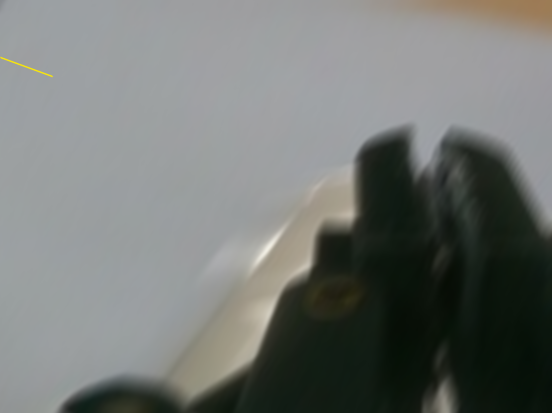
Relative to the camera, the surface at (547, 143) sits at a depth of 28.8 centimeters.
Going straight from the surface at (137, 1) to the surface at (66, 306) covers 22.0 centimeters.
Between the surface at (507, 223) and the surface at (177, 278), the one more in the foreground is the surface at (507, 223).
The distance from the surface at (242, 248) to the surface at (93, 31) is 20.5 centimeters.
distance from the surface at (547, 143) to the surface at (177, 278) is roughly 17.1 centimeters
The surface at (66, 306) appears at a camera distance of 28.5 centimeters.
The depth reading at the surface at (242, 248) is 27.8 centimeters.
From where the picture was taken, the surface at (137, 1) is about 42.6 centimeters away.
